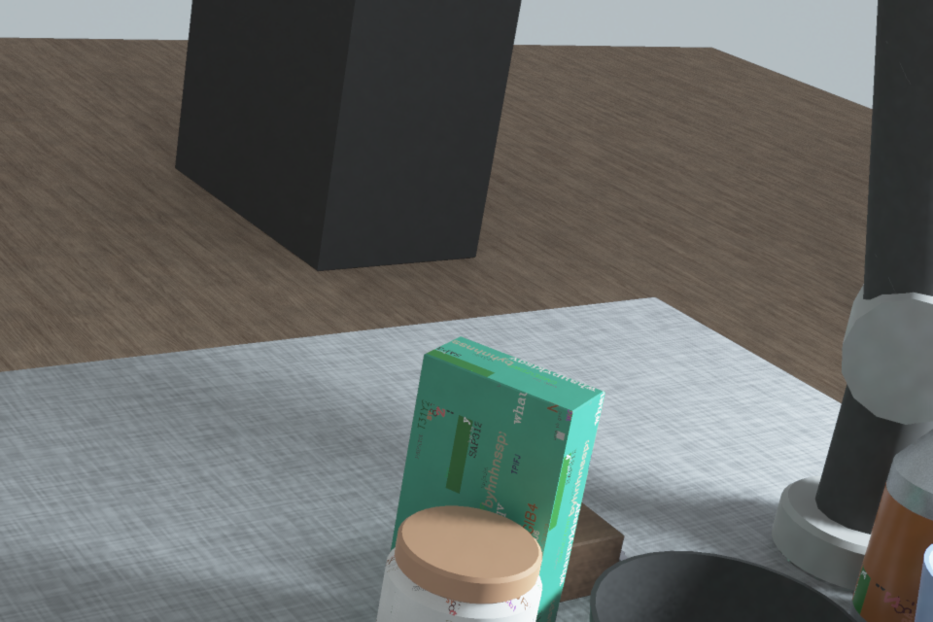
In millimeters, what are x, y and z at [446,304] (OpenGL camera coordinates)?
(-45, 14, -3577)

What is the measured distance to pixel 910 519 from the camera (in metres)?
0.950

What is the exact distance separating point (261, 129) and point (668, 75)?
2917 mm

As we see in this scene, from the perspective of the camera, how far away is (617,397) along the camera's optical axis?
4.201ft

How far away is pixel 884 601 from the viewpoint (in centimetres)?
97.1

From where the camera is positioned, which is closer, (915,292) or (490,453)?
(490,453)

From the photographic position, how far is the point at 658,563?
92.1 centimetres

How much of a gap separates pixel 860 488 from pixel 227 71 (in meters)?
3.049

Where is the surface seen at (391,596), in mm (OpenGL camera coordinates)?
(-38, -144, -797)

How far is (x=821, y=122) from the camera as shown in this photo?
5.992m

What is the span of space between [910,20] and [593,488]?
0.390 meters

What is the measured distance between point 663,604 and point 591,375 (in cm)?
40.7

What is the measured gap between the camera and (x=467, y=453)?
846mm

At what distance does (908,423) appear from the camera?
1005 millimetres

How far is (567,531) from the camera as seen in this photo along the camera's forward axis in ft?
2.813

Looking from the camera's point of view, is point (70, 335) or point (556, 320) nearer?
point (556, 320)

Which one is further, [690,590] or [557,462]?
[690,590]
